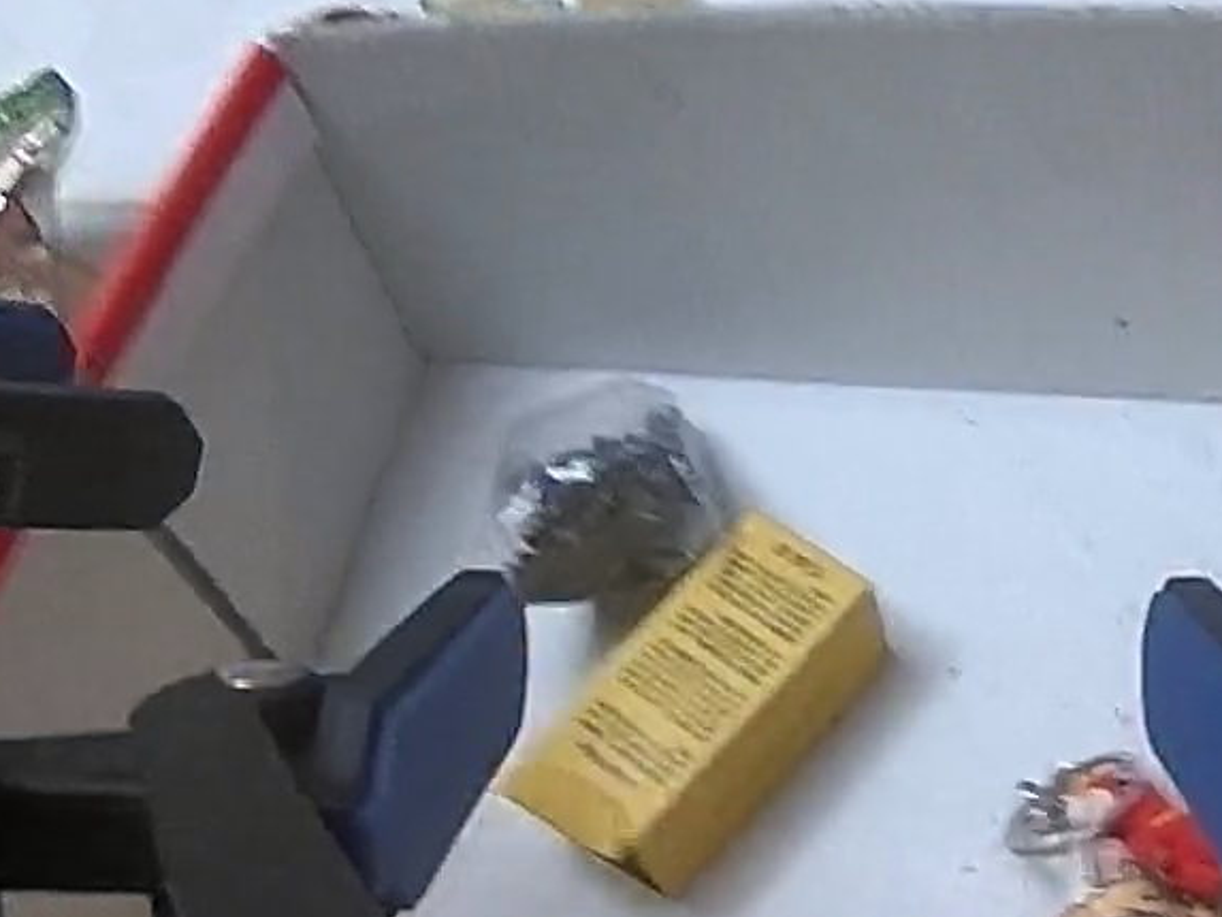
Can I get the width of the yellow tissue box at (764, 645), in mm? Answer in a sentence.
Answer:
To fit around the yellow tissue box at (764, 645), the fingers should spread 40 millimetres.
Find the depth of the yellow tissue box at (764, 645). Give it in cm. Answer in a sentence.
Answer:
Along the camera's viewing axis, the yellow tissue box at (764, 645) is 29.2 centimetres out.
